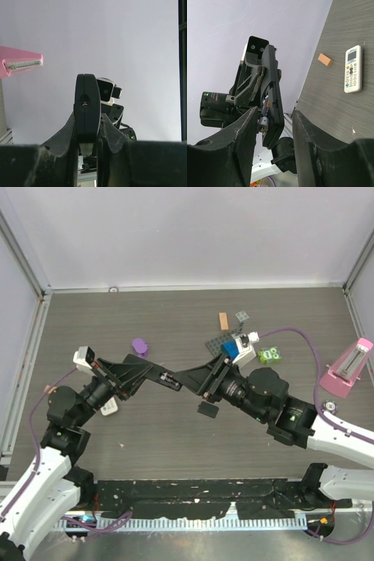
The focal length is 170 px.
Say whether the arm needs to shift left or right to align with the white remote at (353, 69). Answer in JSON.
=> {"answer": "right"}
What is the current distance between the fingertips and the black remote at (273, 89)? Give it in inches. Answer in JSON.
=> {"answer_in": 1.0}
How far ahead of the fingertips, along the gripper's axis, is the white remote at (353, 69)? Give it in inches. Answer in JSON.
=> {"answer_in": 10.1}
